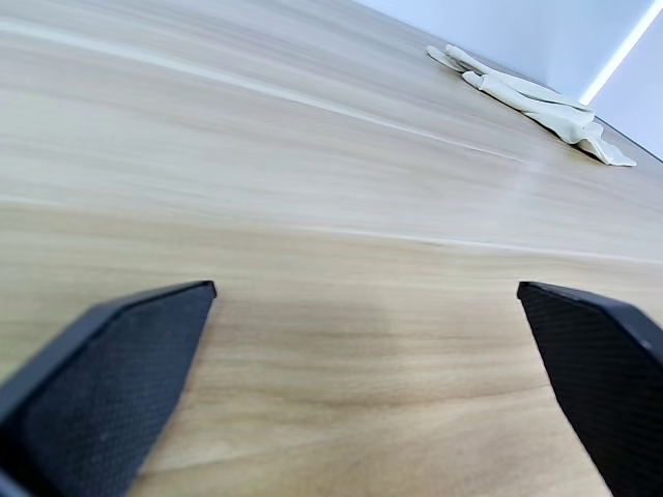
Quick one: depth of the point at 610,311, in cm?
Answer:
6.3 cm, roughly.
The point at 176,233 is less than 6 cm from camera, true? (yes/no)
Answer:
No
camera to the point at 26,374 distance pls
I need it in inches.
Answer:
Roughly 1.7 in.
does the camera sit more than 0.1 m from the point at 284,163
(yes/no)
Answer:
Yes
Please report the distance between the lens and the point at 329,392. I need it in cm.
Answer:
Its depth is about 9.9 cm.
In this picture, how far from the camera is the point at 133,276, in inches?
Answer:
Approximately 4.0 in.
